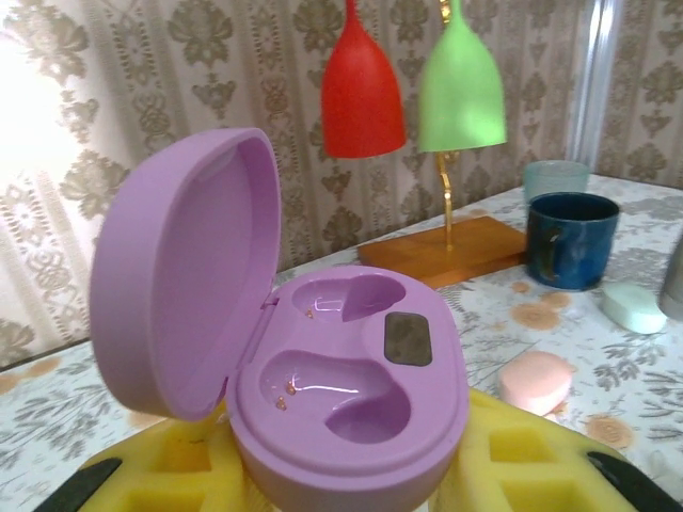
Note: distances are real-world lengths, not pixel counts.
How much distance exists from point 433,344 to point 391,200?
0.581 meters

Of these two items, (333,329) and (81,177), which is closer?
(333,329)

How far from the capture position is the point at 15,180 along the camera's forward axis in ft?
1.289

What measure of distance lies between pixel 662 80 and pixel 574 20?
0.596 ft

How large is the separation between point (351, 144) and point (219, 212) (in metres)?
0.328

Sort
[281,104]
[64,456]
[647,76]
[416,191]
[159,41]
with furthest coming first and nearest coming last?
1. [647,76]
2. [416,191]
3. [281,104]
4. [159,41]
5. [64,456]

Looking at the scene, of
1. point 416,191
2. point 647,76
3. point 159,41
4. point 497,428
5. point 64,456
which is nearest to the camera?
point 497,428

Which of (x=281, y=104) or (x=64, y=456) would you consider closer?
(x=64, y=456)

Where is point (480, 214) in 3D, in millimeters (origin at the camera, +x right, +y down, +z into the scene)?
(220, -68, 673)

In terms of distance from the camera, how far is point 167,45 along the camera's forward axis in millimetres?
423

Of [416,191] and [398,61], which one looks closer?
[398,61]

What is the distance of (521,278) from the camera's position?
1.596 ft

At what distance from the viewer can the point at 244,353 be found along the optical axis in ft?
0.238

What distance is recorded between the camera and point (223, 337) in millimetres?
80

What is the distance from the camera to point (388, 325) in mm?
79

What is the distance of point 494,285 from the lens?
0.477m

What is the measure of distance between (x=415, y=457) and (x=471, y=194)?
0.730 meters

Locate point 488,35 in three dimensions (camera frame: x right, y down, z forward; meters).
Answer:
(0.223, -0.344, 0.641)

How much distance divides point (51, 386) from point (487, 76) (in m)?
0.497

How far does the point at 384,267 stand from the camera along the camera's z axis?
507mm

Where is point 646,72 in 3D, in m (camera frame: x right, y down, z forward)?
(0.528, -0.324, 0.722)

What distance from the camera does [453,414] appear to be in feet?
0.202

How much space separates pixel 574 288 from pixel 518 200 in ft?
0.997
